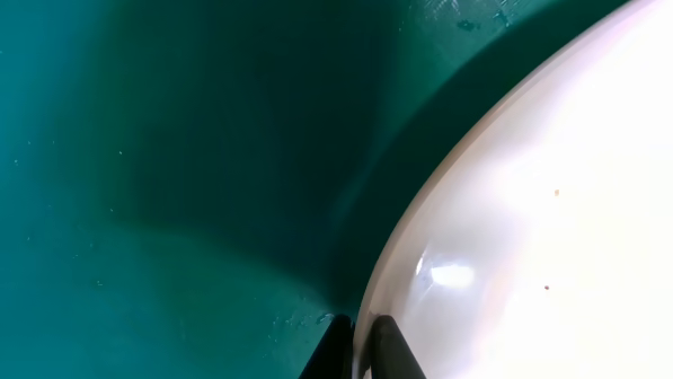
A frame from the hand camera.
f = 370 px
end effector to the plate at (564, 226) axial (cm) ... 1.2
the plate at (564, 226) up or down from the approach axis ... up
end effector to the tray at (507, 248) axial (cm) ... 1.0
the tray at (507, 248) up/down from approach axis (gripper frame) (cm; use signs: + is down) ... -1.9
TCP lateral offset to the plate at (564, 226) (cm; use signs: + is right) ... 5.4
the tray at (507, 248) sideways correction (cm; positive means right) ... 3.9
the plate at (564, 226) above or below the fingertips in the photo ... above
